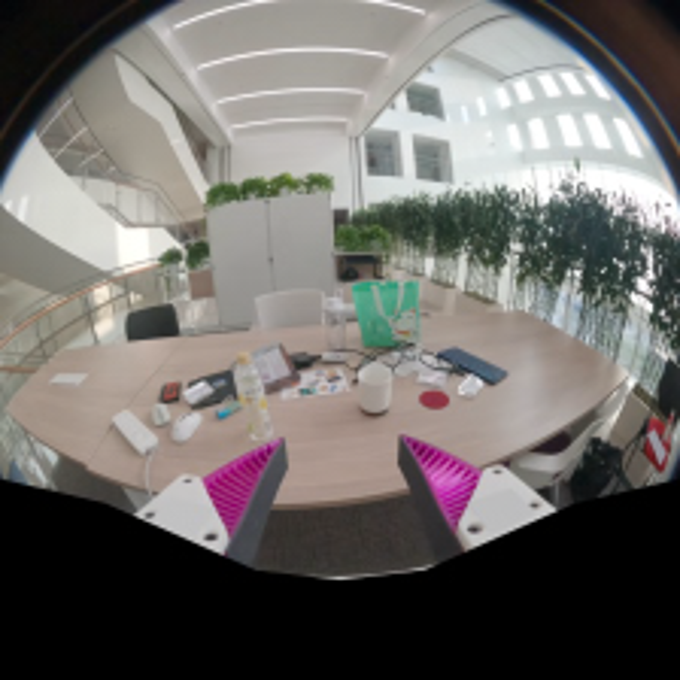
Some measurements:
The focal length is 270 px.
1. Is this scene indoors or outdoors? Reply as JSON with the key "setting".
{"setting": "indoors"}
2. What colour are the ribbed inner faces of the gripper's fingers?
The ribbed inner faces are bright magenta.
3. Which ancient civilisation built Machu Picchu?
Machu Picchu was built by the Inca.
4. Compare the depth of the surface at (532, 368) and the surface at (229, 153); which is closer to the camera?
The surface at (532, 368)
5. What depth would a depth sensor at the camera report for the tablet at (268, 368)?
0.898 m
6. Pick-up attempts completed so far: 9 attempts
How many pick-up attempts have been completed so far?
9 attempts
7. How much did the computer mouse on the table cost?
The photo can't show that.
